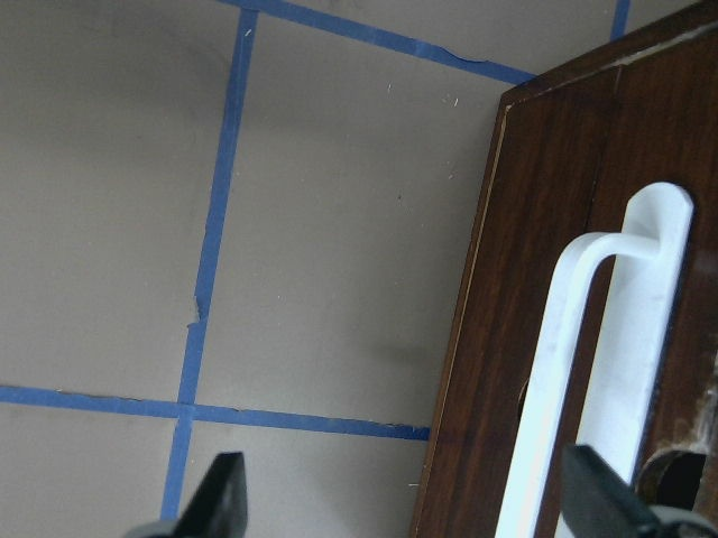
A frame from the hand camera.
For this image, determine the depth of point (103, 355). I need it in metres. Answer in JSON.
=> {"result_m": 0.298}
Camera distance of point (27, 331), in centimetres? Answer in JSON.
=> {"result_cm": 28.8}
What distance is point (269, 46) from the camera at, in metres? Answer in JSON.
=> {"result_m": 0.300}
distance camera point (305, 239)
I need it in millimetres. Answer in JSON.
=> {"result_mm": 317}
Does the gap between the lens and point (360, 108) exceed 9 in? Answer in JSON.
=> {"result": true}
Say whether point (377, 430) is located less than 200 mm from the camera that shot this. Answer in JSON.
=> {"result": false}
